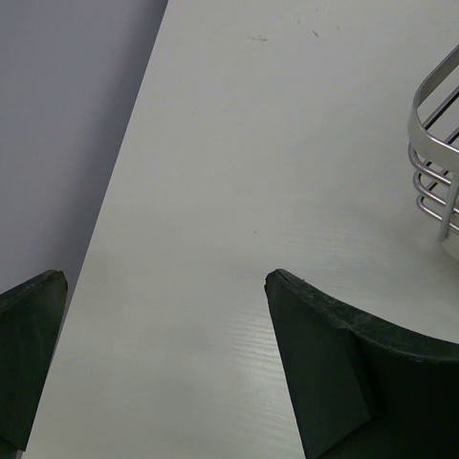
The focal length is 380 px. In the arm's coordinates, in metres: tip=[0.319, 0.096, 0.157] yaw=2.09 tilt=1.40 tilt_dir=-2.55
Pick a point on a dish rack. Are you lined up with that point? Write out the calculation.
Dish rack: pixel (445, 155)
Going straight down, the gripper lands at: (246, 344)
Offset right in the picture ≈ 0.109 m
Offset up in the picture ≈ 0.033 m
Picture right, in the arm's axes = (cos(yaw), sin(yaw)) = (cos(2.09), sin(2.09)) = (-0.496, 0.868)
Picture up, in the arm's axes = (-sin(yaw), cos(yaw)) = (-0.868, -0.496)
Move = offset right × picture right + offset up × picture up = 0.109 × (-0.496, 0.868) + 0.033 × (-0.868, -0.496) = (-0.083, 0.078) m
Target = tip + move = (0.319, 0.096) + (-0.083, 0.078) = (0.236, 0.174) m
Distance to move = √((-0.083)² + 0.078²) = 0.114 m
Lined up (within 0.02 m)? 0.114 ≥ 0.02, so no
